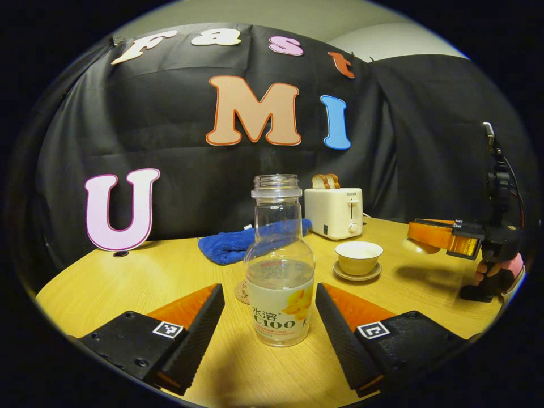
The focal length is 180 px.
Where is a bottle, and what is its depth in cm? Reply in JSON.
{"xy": [278, 256], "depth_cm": 11.9}
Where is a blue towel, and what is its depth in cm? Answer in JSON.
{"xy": [225, 245], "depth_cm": 40.2}
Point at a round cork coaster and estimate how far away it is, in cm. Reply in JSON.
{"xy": [240, 290], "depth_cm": 25.2}
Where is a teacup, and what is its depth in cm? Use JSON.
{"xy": [358, 253], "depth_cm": 29.0}
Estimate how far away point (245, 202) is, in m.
0.633
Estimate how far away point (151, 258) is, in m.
0.381
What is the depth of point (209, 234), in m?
0.607
